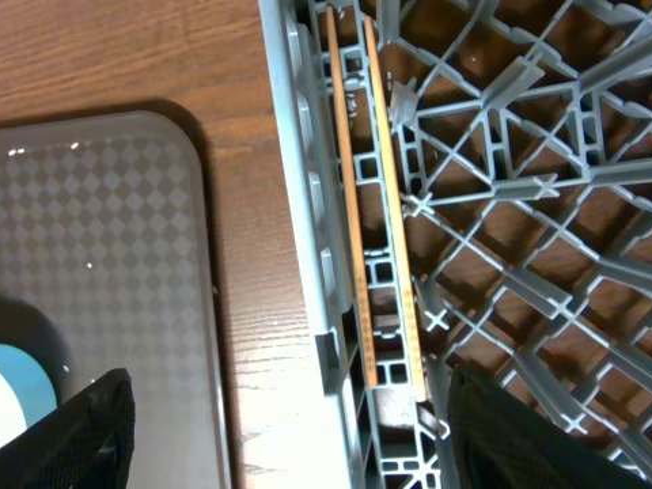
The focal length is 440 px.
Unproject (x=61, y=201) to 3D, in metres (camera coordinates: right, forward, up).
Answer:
(-0.206, 0.329, 0.033)

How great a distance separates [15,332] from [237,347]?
194 millimetres

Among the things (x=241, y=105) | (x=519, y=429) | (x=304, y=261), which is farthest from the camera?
(x=241, y=105)

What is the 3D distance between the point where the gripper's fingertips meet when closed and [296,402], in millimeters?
241

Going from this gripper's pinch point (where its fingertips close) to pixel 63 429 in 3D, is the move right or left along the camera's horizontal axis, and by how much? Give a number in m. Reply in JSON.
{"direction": "left", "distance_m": 0.034}

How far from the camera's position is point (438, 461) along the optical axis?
0.291 metres

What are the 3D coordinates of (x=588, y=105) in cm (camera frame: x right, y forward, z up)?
(14.9, 26.0, 7.9)

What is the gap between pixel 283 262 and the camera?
0.312 meters

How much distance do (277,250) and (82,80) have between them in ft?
0.651

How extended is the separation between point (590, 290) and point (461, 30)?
173 mm

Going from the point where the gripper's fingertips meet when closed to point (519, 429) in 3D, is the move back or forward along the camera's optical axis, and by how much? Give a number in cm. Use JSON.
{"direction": "back", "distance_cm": 2.5}

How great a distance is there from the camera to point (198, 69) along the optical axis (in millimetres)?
307

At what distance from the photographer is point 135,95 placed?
0.315 m

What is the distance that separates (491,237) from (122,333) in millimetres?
276

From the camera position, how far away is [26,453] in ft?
0.193

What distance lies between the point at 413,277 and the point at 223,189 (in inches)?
5.72

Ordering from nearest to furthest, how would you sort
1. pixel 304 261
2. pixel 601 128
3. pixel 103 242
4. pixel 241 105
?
pixel 304 261 → pixel 601 128 → pixel 241 105 → pixel 103 242

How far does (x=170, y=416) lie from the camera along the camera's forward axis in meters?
0.334

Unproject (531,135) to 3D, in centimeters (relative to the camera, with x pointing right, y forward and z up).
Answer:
(12.1, 26.7, 6.4)

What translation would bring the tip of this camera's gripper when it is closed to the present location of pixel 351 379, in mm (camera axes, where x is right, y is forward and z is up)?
(21, 152, -41)

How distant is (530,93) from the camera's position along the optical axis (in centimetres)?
26.2

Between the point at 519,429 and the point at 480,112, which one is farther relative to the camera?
the point at 480,112

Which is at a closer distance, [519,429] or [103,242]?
[519,429]

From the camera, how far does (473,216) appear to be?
0.927 feet

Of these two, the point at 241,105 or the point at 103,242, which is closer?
the point at 241,105

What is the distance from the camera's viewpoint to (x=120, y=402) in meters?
0.085

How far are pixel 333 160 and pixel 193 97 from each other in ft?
0.395
